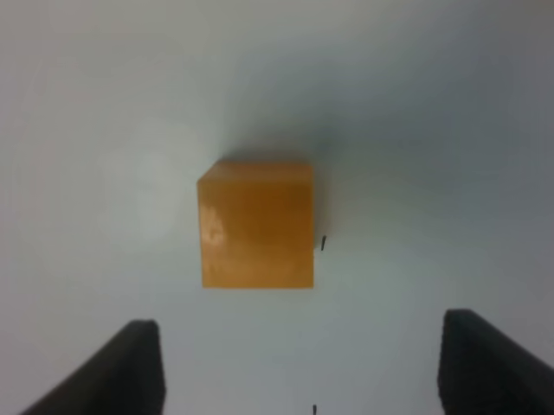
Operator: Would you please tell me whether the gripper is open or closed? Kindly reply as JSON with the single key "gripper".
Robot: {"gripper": "open"}
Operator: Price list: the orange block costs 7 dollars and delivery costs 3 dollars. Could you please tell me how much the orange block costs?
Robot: 7 dollars
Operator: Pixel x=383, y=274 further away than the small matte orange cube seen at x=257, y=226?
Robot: Yes.
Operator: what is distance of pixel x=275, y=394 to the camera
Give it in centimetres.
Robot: 23.5 centimeters.
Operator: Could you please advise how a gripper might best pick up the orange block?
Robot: Centre the fingers around the block, line them up with two opposite flat sides, and close gently before lifting.
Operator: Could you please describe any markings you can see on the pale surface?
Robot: The pale surface is mostly plain, with a couple of small, short dark marks on it.
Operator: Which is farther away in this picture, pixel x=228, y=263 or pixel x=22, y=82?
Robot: Pixel x=22, y=82.
